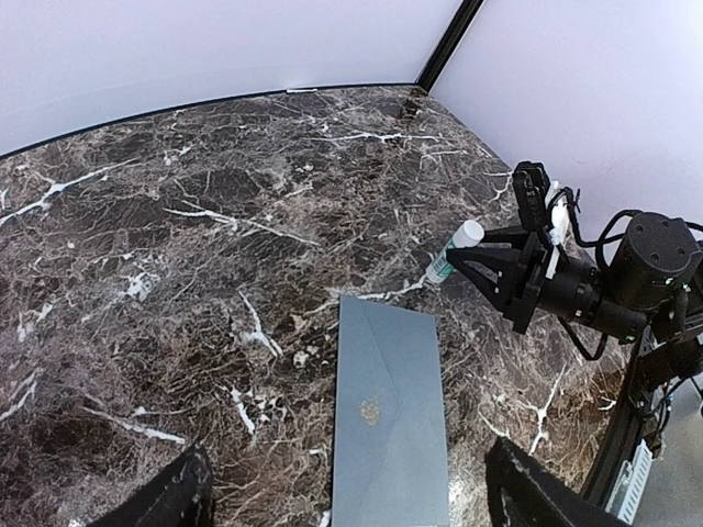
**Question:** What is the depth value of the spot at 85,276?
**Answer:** It's 11.3 in away.

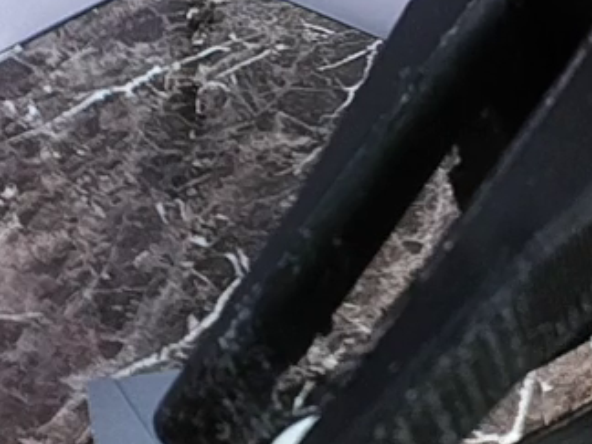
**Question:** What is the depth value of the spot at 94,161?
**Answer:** It's 20.4 in away.

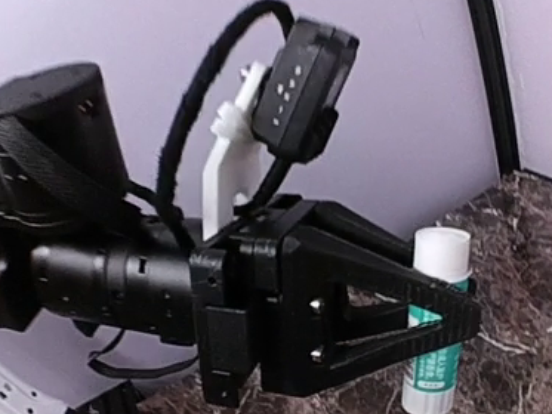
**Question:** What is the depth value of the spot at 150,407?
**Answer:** It's 24.8 in away.

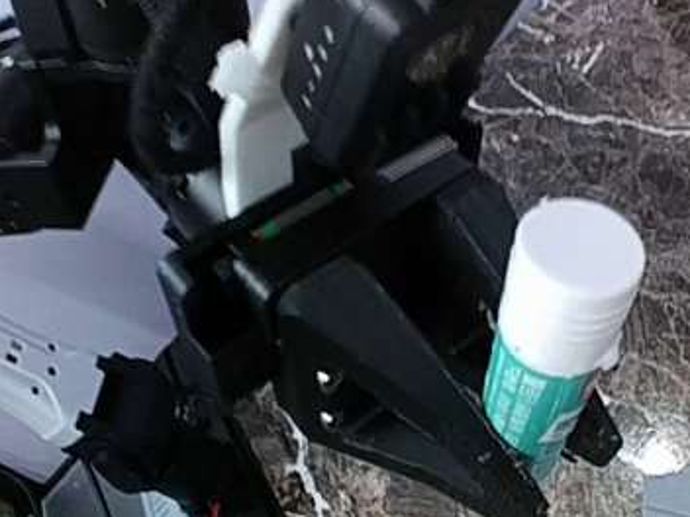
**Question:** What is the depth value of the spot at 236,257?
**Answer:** It's 6.2 in away.

